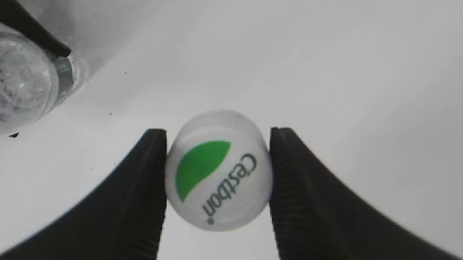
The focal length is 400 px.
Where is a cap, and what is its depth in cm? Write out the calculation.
Pixel: (217, 178)
Opposite edges: (218, 111), (218, 231)
Apparent size = 231 - 111 = 120 px
Physical size ≈ 3.3 cm
Depth = focal length × physical size / apparent size = 400 × 3.3 / 120 = 11.0 cm
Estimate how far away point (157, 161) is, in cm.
10.1
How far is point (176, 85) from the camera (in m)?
0.34
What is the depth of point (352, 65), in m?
0.36
